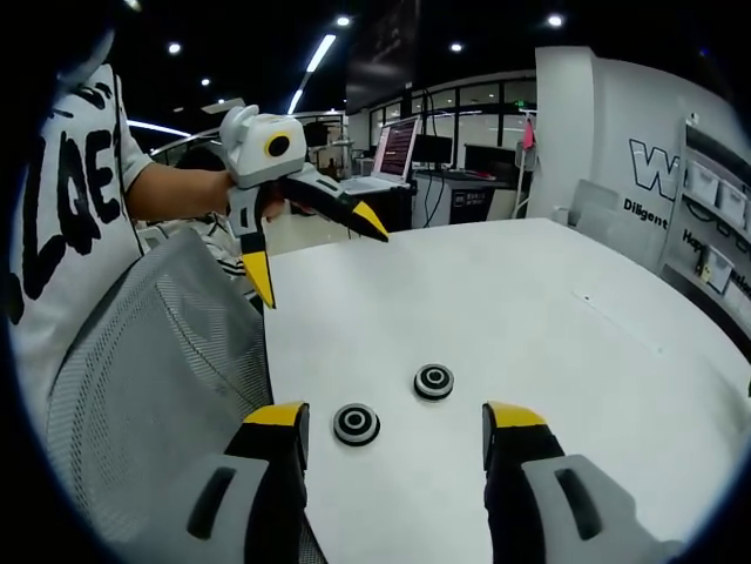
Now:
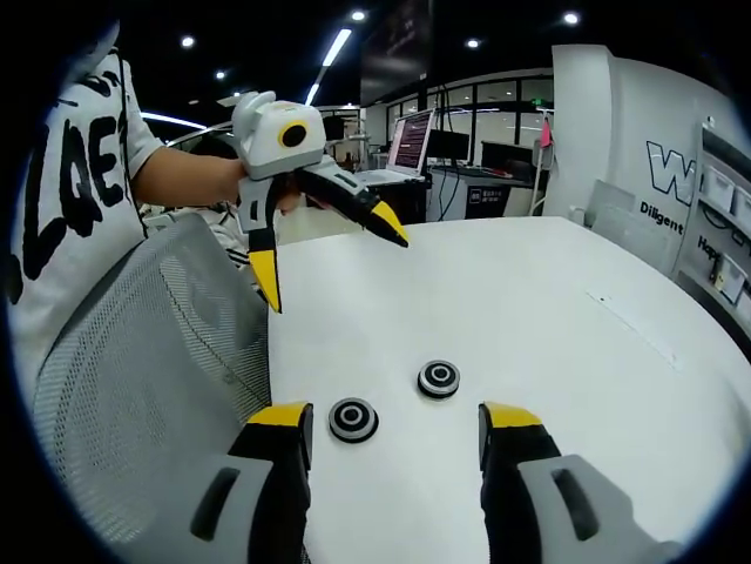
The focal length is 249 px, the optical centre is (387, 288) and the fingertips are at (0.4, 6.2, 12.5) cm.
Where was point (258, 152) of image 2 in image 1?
[246, 162]
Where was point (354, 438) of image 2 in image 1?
[357, 441]
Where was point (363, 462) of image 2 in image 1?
[365, 465]
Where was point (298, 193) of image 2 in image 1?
[282, 200]
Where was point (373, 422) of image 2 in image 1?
[375, 426]
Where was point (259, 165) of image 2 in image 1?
[247, 174]
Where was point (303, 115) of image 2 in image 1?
[286, 127]
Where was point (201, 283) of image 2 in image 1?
[197, 298]
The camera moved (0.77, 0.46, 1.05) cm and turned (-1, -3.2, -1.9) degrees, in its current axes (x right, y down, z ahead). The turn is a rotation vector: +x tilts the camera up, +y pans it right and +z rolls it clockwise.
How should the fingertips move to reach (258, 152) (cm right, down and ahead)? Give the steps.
Match in image 1: (246, 162)
Lens distortion: too large to triangulate
Depth by eye ≈ 16.4 cm
Right of the camera ≈ -10.7 cm
Down from the camera ≈ -11.4 cm
Offset = (right, down, depth) − fingertips = (-10.7, -11.4, 16.4) − (0.4, 6.2, 12.5) = (-11.1, -17.6, 3.9) cm
Is that point where the fingertips would close? no
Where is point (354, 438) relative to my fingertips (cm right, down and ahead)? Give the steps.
Match in image 1: (357, 441)
Lens distortion: noticeable, but triangulation still works here
Without the rotation = (357, 441) rotated by (1, 3.2, 1.9) degrees = (366, 433)
Parallax in x = 366 − 354 = 12 px
Pixels from centre = 366 − 387 = -21 px
Depth = (focal length × move right − pixels from centre × move ahead) ÷ parallax = (249 × 0.77 − (-21) × 1.05) ÷ 12 = (191.73 − (-22.05)) ÷ 12 = 213.78 ÷ 12 = 17.8 cm
Right of the camera ≈ -2.7 cm
Down from the camera ≈ 12.4 cm
Offset = (right, down, depth) − fingertips = (-2.7, 12.4, 17.8) − (0.4, 6.2, 12.5) = (-3.1, 6.2, 5.3) cm
Is that point where the fingertips would close? no
